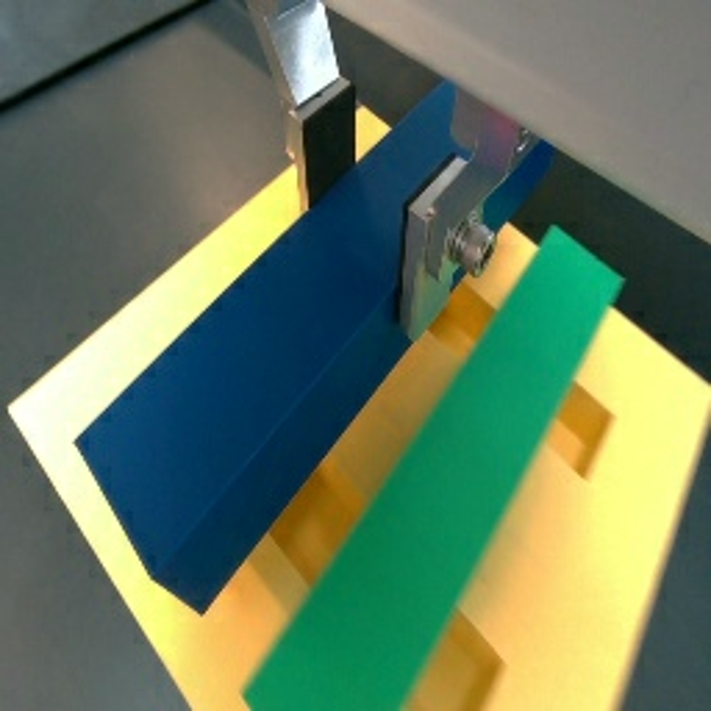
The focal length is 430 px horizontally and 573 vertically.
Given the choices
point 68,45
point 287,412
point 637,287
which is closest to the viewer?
point 287,412

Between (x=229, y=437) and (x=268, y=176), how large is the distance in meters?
0.25

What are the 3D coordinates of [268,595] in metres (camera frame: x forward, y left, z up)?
(0.157, 0.029, -0.066)

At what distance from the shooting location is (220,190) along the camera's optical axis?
1.024ft

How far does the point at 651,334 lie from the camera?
0.28 metres

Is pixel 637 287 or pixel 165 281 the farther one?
pixel 637 287

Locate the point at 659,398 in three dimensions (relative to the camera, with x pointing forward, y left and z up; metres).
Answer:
(0.206, -0.150, -0.016)

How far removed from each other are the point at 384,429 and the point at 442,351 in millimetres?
43

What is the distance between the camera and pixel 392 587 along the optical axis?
0.447 feet

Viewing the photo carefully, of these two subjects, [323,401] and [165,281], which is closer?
[323,401]

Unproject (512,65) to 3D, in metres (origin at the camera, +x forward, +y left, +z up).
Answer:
(0.061, -0.023, 0.031)

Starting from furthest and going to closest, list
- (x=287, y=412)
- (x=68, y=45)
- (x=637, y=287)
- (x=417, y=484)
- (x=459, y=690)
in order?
(x=68, y=45) → (x=637, y=287) → (x=459, y=690) → (x=417, y=484) → (x=287, y=412)

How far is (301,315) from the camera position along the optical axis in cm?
12.2

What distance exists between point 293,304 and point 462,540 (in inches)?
3.20

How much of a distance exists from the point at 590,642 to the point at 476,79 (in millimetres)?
162

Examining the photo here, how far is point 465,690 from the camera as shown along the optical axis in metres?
0.17

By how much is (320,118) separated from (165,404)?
2.96 inches

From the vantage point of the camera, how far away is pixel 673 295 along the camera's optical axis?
0.868 feet

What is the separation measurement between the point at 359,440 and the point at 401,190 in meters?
0.08

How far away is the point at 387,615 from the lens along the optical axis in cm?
13.3

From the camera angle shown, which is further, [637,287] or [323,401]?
[637,287]

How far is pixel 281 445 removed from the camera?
4.40 inches

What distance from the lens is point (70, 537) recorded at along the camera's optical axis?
0.21 metres
